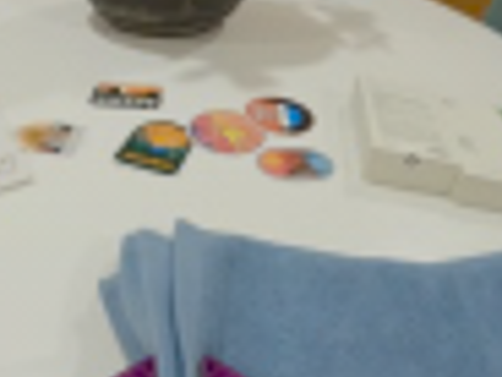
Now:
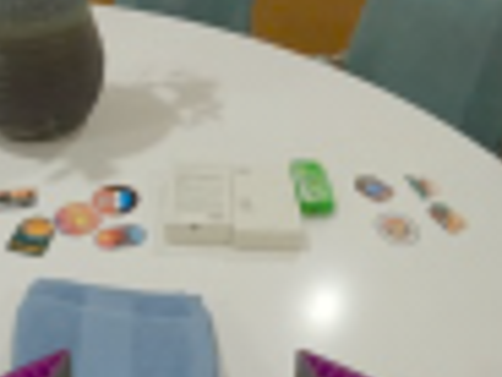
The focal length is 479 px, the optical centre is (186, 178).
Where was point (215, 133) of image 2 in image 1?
[389, 63]
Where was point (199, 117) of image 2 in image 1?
[364, 43]
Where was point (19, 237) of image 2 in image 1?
[135, 146]
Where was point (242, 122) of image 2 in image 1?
[417, 58]
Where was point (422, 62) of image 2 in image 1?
out of view
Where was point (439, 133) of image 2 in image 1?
out of view
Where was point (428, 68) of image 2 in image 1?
out of view
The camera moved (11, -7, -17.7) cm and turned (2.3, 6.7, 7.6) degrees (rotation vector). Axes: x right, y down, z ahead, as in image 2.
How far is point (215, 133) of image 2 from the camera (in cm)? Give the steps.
Same point in image 1: (389, 63)
Lens distortion: too large to triangulate
Depth by eye ≈ 70.4 cm
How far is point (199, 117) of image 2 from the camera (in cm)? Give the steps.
Same point in image 1: (364, 43)
Lens distortion: too large to triangulate
Depth by eye ≈ 74.2 cm
